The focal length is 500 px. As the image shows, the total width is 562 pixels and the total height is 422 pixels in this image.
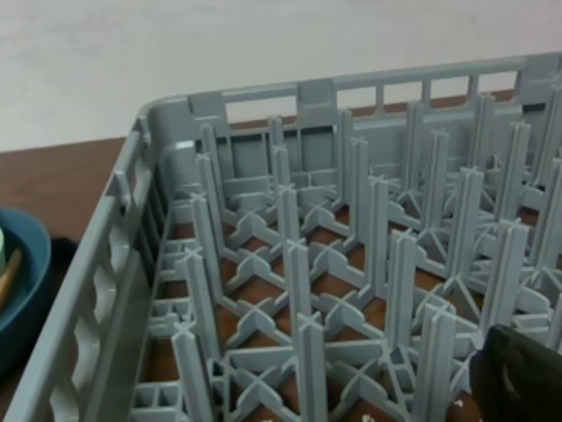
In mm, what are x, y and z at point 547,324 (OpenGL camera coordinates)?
(153, -65, -311)

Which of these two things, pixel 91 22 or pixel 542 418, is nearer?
pixel 542 418

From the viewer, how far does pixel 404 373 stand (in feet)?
0.928

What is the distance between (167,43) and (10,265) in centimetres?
31.2

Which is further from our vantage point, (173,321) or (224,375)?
(173,321)

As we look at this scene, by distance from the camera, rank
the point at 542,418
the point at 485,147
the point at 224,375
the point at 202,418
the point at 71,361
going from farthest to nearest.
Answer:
1. the point at 485,147
2. the point at 224,375
3. the point at 202,418
4. the point at 71,361
5. the point at 542,418

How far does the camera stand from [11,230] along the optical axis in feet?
1.189

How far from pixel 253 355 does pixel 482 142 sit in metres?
0.255

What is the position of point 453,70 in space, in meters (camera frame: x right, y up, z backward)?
(0.140, 0.116, -0.424)

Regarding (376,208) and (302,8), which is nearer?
(376,208)

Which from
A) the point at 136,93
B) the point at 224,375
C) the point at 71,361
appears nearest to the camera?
the point at 71,361

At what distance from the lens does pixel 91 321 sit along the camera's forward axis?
23.9 cm

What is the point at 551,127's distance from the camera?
1.398 ft

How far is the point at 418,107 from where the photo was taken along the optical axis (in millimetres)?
417

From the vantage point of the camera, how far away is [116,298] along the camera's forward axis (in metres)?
0.273

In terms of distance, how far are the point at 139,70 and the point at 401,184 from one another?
319 mm

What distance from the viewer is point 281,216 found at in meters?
0.303

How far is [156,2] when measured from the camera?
1.697 feet

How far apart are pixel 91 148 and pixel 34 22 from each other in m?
0.154

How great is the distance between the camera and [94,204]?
1.550 ft

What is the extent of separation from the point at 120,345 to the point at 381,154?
271mm

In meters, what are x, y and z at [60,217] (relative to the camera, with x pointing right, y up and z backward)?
(-0.210, -0.007, -0.455)

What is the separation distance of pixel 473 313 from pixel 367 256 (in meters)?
0.070
